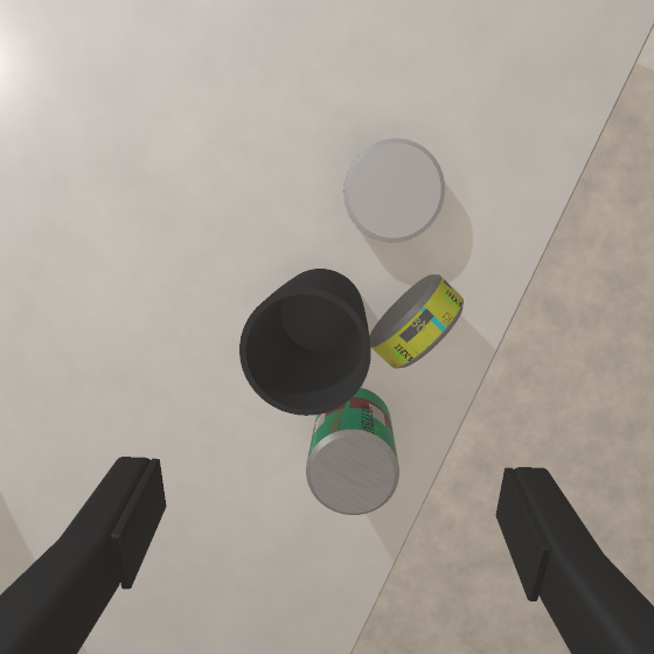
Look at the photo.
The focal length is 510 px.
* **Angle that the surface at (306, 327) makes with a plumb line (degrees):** 90
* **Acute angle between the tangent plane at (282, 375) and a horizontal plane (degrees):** 89
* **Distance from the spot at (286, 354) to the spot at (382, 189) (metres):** 0.16
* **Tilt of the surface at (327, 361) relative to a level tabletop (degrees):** 89
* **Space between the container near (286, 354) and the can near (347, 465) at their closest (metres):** 0.03
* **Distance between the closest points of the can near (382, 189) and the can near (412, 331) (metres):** 0.03
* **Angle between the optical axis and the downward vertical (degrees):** 13
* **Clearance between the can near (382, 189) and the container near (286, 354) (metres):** 0.04
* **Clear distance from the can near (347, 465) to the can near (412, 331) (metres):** 0.04
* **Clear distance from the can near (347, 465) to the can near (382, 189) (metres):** 0.14
